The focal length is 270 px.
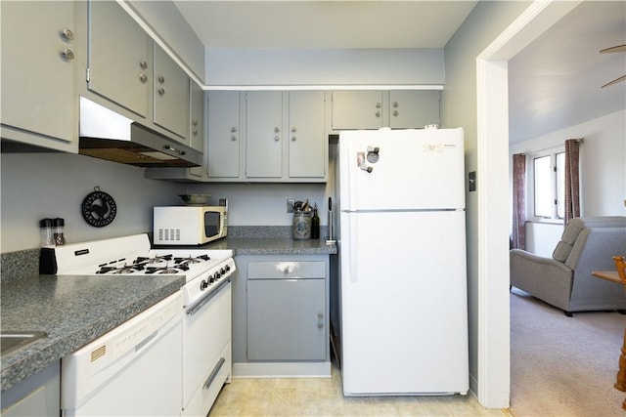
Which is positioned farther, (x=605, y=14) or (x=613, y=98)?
(x=613, y=98)

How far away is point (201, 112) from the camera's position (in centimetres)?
219

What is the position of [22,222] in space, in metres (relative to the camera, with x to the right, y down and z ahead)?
(-1.25, 0.06, 1.18)

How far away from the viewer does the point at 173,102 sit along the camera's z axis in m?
1.77

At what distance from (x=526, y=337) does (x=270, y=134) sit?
299 centimetres

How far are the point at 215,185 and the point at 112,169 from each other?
0.93m

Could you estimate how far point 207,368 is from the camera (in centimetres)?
149

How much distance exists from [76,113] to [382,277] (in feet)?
5.53

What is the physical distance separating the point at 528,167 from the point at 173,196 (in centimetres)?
662

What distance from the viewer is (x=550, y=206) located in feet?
17.2

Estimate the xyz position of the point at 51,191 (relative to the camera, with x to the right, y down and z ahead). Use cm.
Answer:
(-125, -8, 131)

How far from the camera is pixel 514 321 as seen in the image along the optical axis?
9.49 feet

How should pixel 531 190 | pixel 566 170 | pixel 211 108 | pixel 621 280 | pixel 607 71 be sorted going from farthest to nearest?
pixel 531 190, pixel 566 170, pixel 607 71, pixel 211 108, pixel 621 280

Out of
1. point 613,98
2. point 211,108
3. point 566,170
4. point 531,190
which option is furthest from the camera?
point 531,190

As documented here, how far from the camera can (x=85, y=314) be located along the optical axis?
78cm

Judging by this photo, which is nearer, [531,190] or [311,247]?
[311,247]

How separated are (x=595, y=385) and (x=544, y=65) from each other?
263cm

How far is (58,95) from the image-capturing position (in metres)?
0.97

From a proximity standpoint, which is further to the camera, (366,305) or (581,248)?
(581,248)

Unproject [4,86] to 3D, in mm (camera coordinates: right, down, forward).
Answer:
(-901, -357, 797)

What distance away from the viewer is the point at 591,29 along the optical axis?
2.02 metres

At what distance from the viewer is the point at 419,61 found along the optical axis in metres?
2.22

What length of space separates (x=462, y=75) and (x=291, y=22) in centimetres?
125
